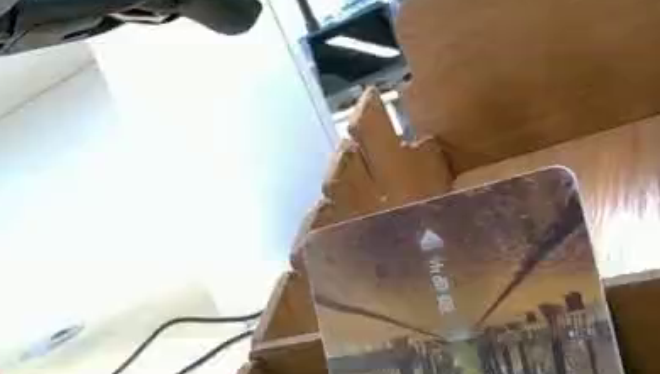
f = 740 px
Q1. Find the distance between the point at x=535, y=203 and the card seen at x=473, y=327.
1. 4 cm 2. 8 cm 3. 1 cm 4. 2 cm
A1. 4.

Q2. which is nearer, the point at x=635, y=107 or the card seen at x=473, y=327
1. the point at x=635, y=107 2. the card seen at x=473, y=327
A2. 2.

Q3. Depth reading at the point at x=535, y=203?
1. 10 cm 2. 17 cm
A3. 1.

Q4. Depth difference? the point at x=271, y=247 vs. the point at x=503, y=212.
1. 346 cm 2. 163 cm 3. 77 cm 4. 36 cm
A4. 4.

